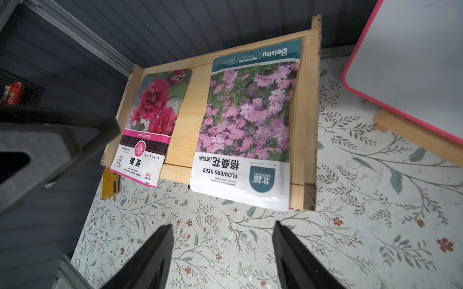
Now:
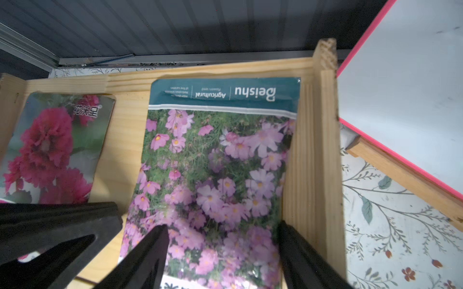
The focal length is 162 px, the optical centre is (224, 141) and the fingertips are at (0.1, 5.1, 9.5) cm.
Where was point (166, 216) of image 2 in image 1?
[222, 125]
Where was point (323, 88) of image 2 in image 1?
[312, 40]
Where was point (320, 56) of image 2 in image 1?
[312, 24]
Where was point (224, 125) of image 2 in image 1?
[256, 72]
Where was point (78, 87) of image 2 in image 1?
[172, 67]
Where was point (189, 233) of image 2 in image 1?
[236, 131]
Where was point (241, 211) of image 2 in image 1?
[266, 113]
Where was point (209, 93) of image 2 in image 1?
[247, 59]
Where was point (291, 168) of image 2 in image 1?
[296, 89]
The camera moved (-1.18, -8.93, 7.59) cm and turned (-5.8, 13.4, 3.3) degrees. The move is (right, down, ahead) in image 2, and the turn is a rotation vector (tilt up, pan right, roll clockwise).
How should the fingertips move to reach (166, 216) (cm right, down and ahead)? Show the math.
In image 1: (222, 125)
Lens distortion: small
Corrected for the turn = (222, 125) rotated by (5.8, -13.4, -3.3) degrees = (181, 109)
Shift in y = 109 − 216 = -107 px
Pixels from centre = 109 − 141 = -32 px
Depth = (focal length × move down − pixels from centre × move ahead) ÷ shift = (162 × (-8.93) − (-32) × 7.59) ÷ (-107) = (-1446.66 − (-242.88)) ÷ (-107) = -1203.78 ÷ (-107) = 11.3 cm
Right of the camera ≈ -4.0 cm
Down from the camera ≈ 4.9 cm
From the fingertips = (right, down, depth) − fingertips = (-4.0, 4.9, 11.3) − (0.1, 5.1, 9.5) = (-4.1, -0.2, 1.8) cm
Would closing now pinch that exact spot? no
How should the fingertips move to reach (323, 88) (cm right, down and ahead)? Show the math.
In image 1: (312, 40)
Lens distortion: small, but non-square pixels can throw off triangulation
Depth ≈ 9.4 cm
Right of the camera ≈ 5.7 cm
Down from the camera ≈ -2.9 cm
From the fingertips = (right, down, depth) − fingertips = (5.7, -2.9, 9.4) − (0.1, 5.1, 9.5) = (5.6, -8.0, -0.1) cm
Would closing now pinch that exact spot? no
